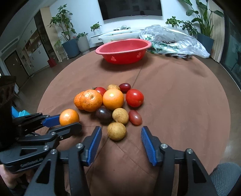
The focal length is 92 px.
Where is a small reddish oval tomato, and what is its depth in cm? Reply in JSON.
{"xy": [135, 117], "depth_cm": 13.9}
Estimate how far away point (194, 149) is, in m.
0.097
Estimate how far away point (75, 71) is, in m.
0.324
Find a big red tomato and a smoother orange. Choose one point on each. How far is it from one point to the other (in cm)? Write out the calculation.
Big red tomato: at (134, 97), depth ≈ 15.1 cm
Smoother orange: at (113, 99), depth ≈ 15.0 cm
Difference in the image plane ≈ 3.5 cm
Depth difference = 15.1 - 15.0 = 0.1 cm
Total distance = √(difference in the image plane² + depth difference²) = √(3.5² + 0.1²) = 3.5 cm
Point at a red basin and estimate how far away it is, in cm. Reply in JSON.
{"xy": [123, 52], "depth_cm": 21.2}
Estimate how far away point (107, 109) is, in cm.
15.0
